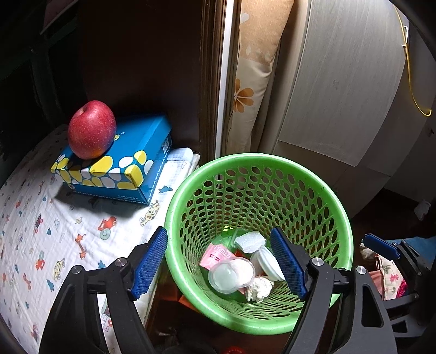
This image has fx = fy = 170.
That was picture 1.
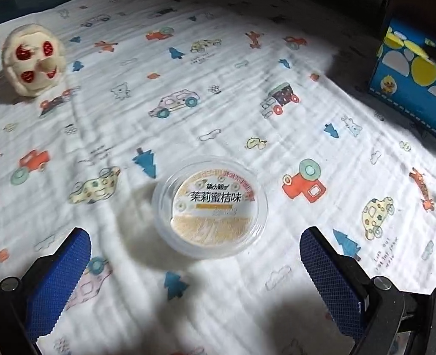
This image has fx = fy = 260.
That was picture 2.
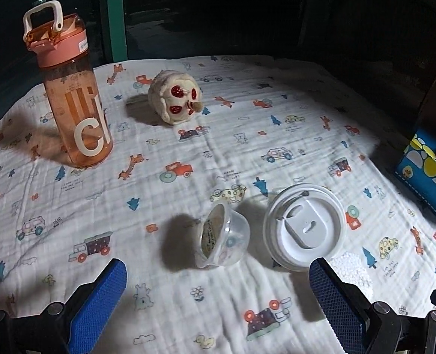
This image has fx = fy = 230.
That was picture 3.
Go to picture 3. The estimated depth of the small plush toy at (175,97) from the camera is 13.2 in.
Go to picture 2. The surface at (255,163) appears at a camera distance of 8.5 in.
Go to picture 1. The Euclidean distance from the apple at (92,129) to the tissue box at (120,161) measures 2.6 in.
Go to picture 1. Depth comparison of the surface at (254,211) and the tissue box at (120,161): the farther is the surface at (254,211).
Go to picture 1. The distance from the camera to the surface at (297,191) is 11.8 in.
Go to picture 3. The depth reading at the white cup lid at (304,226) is 8.4 in.
